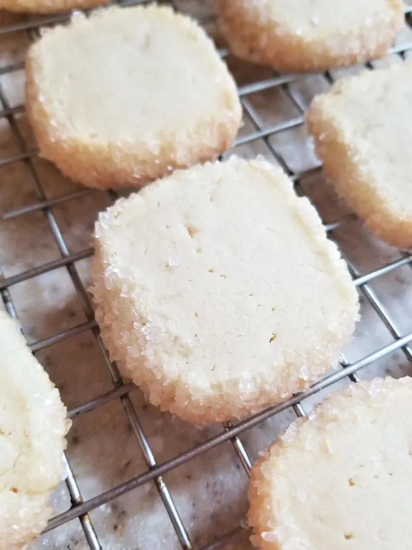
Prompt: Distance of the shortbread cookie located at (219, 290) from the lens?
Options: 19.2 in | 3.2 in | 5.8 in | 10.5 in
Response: 5.8 in

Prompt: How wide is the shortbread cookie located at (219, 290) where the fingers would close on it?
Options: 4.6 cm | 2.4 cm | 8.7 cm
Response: 4.6 cm

